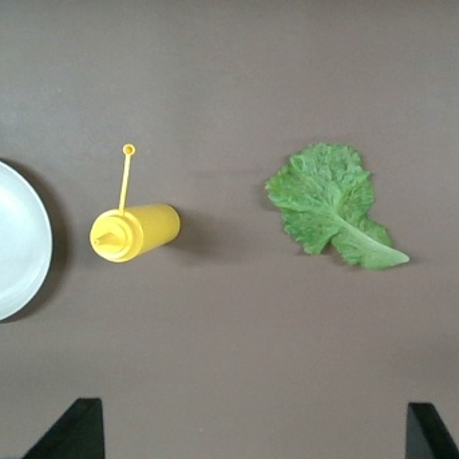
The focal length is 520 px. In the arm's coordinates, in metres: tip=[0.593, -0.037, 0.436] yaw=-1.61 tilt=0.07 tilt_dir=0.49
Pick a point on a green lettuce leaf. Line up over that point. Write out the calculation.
Green lettuce leaf: at (321, 190)
Where the gripper would land: (295, 256)
Error right in the image ≈ 0.031 m
Error up in the image ≈ 0.074 m
Image right, in the arm's axes = (cos(yaw), sin(yaw)) = (cos(-1.61), sin(-1.61)) = (-0.039, -0.999)
Image up, in the arm's axes = (-sin(yaw), cos(yaw)) = (0.999, -0.039)
Move = error right × image right + error up × image up = 0.031 × (-0.039, -0.999) + 0.074 × (0.999, -0.039) = (0.073, -0.034) m
Target = tip + move = (0.593, -0.037) + (0.073, -0.034) = (0.666, -0.071) m
Length of the move = √(0.073² + (-0.034)²) = 0.081 m
Lined up already (within 0.02 m)? 0.081 ≥ 0.02, so no
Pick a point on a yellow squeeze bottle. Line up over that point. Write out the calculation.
Yellow squeeze bottle: at (125, 233)
Where the gripper would land: (295, 256)
Error right in the image ≈ -0.144 m
Error up in the image ≈ 0.039 m
Image right, in the arm's axes = (cos(yaw), sin(yaw)) = (cos(-1.61), sin(-1.61)) = (-0.039, -0.999)
Image up, in the arm's axes = (-sin(yaw), cos(yaw)) = (0.999, -0.039)
Move = error right × image right + error up × image up = -0.144 × (-0.039, -0.999) + 0.039 × (0.999, -0.039) = (0.045, 0.142) m
Target = tip + move = (0.593, -0.037) + (0.045, 0.142) = (0.638, 0.105) m
Length of the move = √(0.045² + 0.142²) = 0.149 m
Lined up already (within 0.02 m)? 0.149 ≥ 0.02, so no
